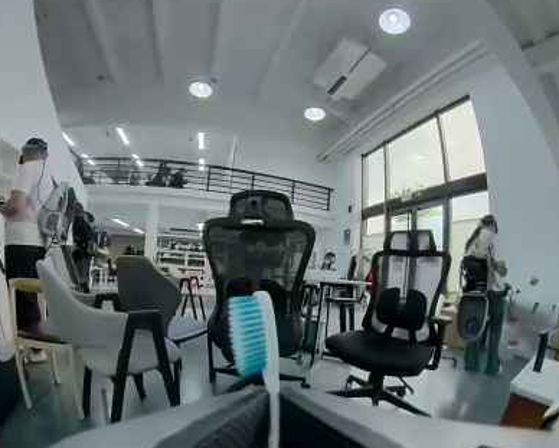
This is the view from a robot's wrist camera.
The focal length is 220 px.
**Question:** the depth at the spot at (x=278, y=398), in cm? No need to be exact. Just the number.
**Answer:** 8

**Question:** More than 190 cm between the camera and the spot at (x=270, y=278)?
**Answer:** nope

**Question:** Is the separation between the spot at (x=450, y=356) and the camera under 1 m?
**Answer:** nope

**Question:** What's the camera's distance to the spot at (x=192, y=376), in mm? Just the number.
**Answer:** 1162

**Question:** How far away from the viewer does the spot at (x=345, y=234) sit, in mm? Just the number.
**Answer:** 5811

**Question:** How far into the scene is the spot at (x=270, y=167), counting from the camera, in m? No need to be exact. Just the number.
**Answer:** 6.17

